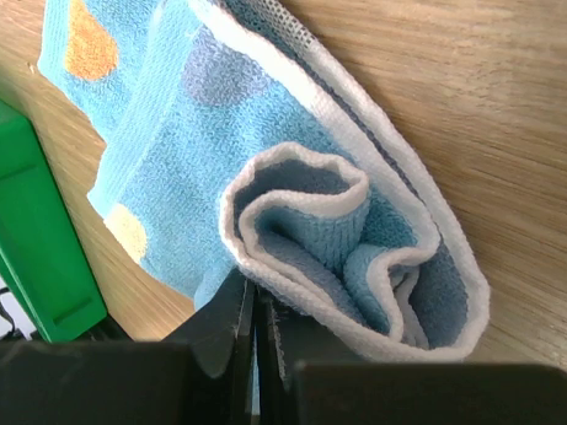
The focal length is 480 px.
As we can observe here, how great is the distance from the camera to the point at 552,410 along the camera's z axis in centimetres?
3.2

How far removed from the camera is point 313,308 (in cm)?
9.8

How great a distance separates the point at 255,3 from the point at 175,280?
12.5cm

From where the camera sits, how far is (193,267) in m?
0.193

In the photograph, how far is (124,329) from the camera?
46.7 cm

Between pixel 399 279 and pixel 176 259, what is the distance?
106 mm

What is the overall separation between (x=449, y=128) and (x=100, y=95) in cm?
15.1

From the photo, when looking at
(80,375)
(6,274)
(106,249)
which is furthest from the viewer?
(6,274)

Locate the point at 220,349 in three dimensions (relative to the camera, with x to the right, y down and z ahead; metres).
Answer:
(-0.010, 0.022, 0.077)

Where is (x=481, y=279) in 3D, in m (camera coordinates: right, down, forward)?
(0.044, 0.015, 0.108)

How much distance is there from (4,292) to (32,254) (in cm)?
18.5

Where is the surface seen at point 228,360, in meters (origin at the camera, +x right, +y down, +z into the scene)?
(-0.008, 0.022, 0.070)

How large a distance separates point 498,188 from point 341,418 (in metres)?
0.081

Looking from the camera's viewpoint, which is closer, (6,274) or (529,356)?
(529,356)

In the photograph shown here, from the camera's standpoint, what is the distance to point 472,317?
0.357 ft

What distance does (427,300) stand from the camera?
0.119m

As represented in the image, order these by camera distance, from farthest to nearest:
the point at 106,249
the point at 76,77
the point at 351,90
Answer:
the point at 106,249, the point at 76,77, the point at 351,90

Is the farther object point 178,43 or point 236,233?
point 178,43

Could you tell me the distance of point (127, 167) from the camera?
0.184 meters

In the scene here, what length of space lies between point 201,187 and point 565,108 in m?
0.111

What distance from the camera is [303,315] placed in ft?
0.320

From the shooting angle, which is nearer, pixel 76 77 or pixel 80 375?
pixel 80 375

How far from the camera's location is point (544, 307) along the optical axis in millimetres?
105
